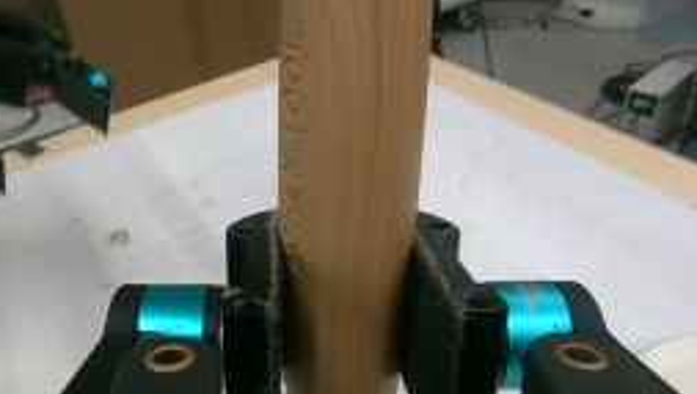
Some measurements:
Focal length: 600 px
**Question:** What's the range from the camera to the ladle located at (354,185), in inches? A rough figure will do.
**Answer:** 3 in

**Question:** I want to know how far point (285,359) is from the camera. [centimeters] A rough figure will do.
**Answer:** 10 cm

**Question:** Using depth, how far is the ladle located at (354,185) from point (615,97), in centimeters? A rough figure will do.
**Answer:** 205 cm

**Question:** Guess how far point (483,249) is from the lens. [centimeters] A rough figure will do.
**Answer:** 39 cm

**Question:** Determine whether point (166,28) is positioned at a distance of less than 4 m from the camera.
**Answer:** yes

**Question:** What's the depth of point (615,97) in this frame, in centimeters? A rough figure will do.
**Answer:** 195 cm

